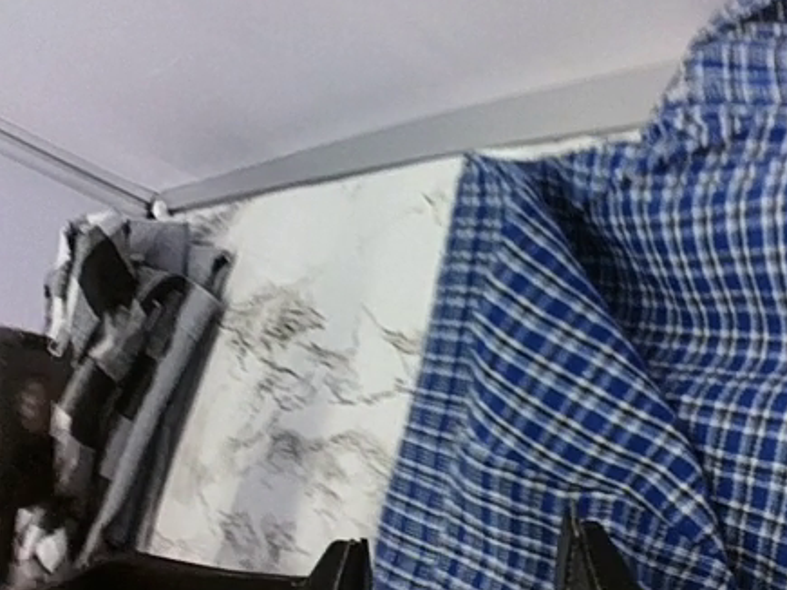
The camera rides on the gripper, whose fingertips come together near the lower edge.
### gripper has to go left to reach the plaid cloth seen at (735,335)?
No.

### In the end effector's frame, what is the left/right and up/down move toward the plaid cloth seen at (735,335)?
5.9 centimetres to the right / 2.1 centimetres up.

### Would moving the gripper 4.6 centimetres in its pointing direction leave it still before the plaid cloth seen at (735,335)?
No.

